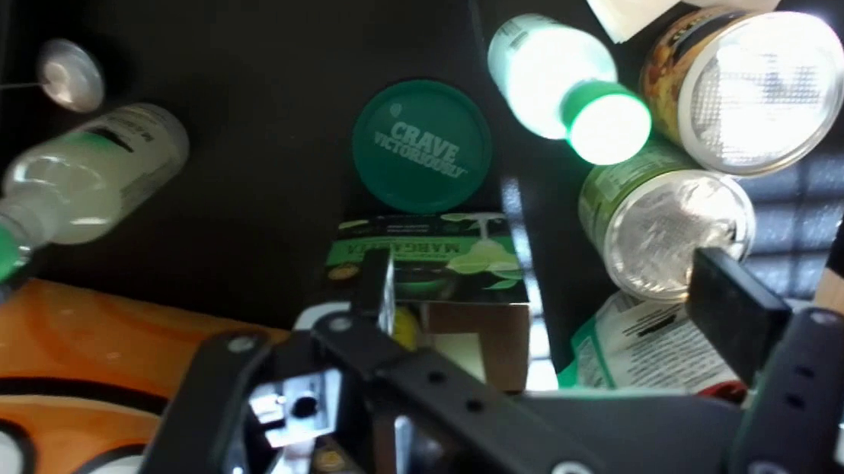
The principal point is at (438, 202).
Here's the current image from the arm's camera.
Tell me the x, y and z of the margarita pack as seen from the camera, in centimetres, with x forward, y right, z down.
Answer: (30.8, -0.2, 3.2)
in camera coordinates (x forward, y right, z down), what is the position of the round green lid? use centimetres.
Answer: (35.1, -1.1, -3.5)
